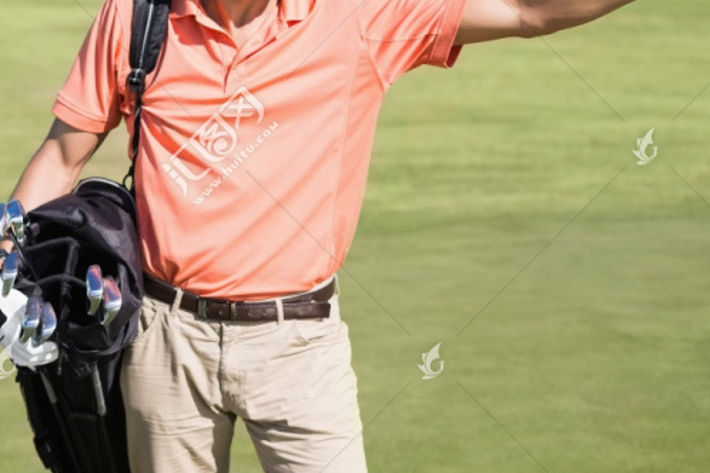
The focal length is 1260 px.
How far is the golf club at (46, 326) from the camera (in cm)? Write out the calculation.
Endpoints: (50, 303), (41, 344)
True size: about 8.2 cm
Size in pixels = sqrt((50 - 41)^2 + (344 - 303)^2) = 42 px
Depth = focal length * true size / size in pixels = 1260 * 8.2 / 42 = 246.0 cm
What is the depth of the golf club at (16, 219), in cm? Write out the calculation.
Endpoints: (13, 199), (18, 243)
True size: about 8.9 cm
Size in pixels = sqrt((18 - 13)^2 + (243 - 199)^2) = 44 px
Depth = focal length * true size / size in pixels = 1260 * 8.9 / 44 = 254.9 cm
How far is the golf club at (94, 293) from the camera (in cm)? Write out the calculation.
Endpoints: (94, 264), (94, 315)
True size: about 9.6 cm
Size in pixels = 315 - 264 = 51 px
Depth = focal length * true size / size in pixels = 1260 * 9.6 / 51 = 237.2 cm
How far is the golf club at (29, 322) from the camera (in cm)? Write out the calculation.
Endpoints: (35, 298), (27, 340)
True size: about 8.3 cm
Size in pixels = sqrt((35 - 27)^2 + (340 - 298)^2) = 43 px
Depth = focal length * true size / size in pixels = 1260 * 8.3 / 43 = 243.2 cm
